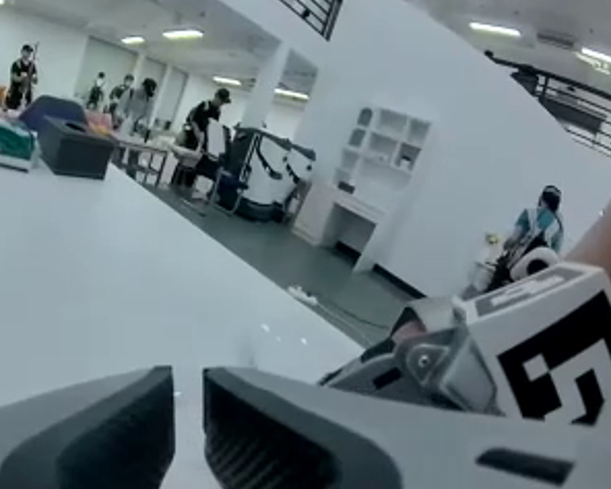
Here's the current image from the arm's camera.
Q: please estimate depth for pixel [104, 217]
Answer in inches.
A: 16.6
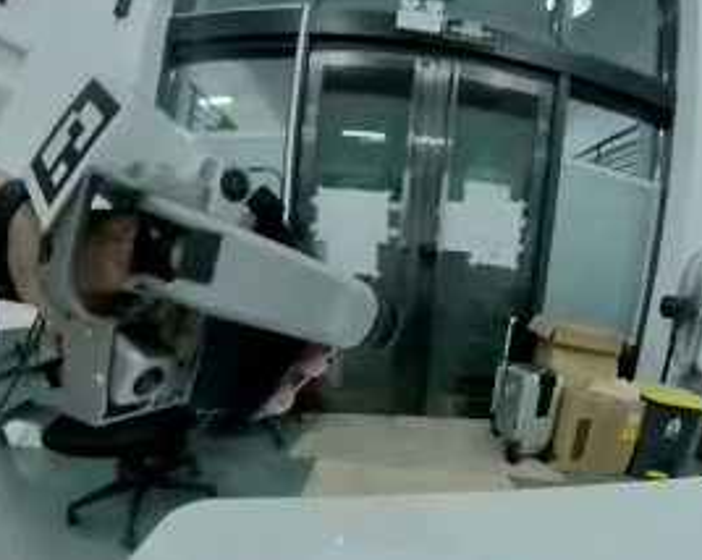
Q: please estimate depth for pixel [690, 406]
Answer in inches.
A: 62.9
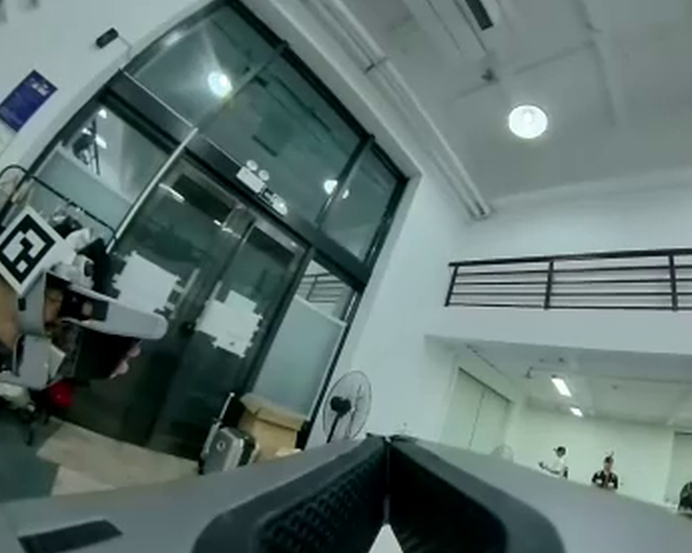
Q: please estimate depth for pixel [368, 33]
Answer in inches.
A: 128.3
